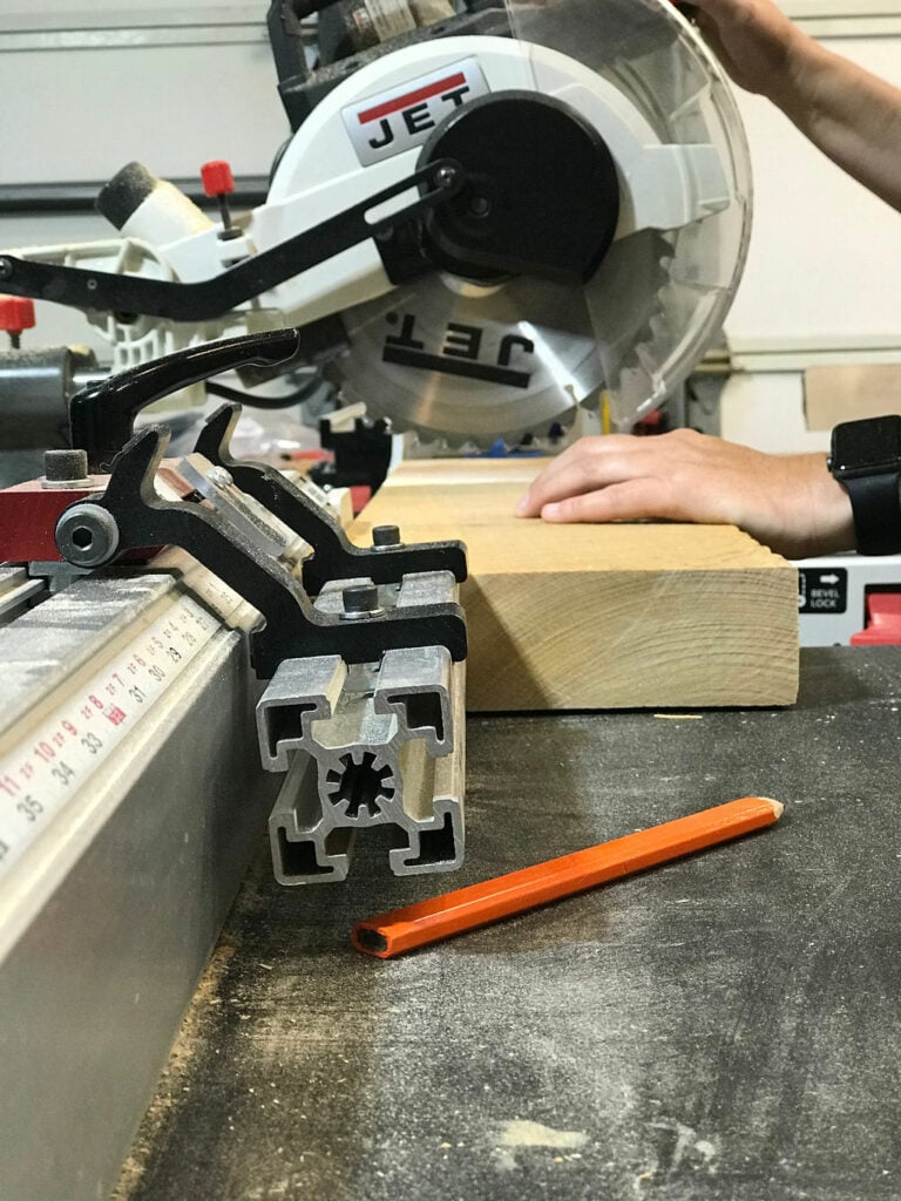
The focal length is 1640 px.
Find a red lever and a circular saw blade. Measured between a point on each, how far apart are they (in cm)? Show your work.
Red lever: pixel (221, 192), depth ≈ 82.3 cm
Circular saw blade: pixel (471, 357), depth ≈ 81.3 cm
Offset in the image plane ≈ 15.1 cm
Depth offset = 82.3 - 81.3 = 1.0 cm
Straight-line distance = √(offset in the image plane² + depth offset²) = √(15.1² + 1.0²) = 15.1 cm
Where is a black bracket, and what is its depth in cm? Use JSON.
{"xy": [241, 569], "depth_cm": 48.7}
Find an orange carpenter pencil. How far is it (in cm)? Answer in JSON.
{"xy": [560, 876], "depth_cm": 48.8}
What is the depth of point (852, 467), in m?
0.711
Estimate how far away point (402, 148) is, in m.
0.763
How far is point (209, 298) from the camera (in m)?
0.759
